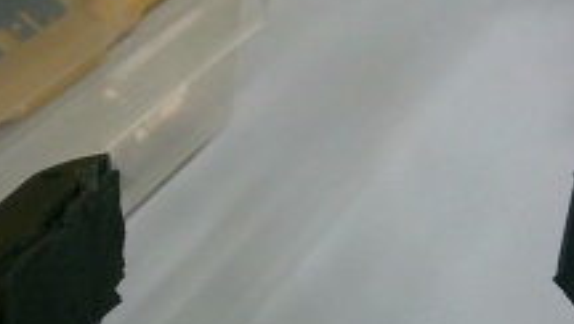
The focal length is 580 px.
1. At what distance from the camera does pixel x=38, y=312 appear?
About 0.070 metres.
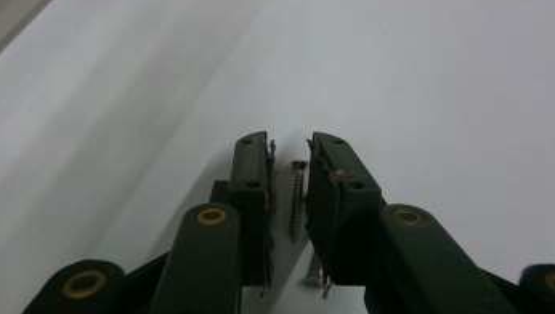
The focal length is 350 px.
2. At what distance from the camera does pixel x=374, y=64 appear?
About 0.134 metres.
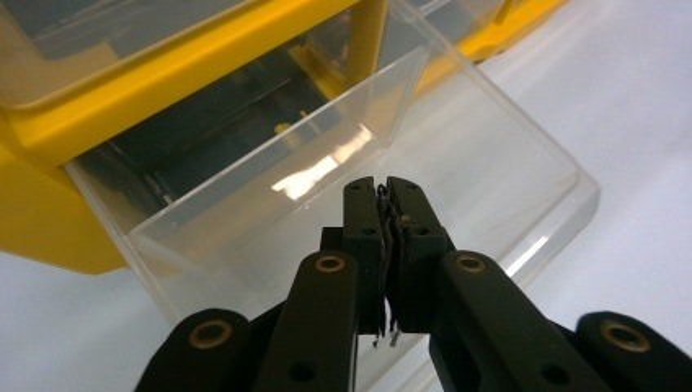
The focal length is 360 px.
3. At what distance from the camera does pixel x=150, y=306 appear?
About 0.180 metres.
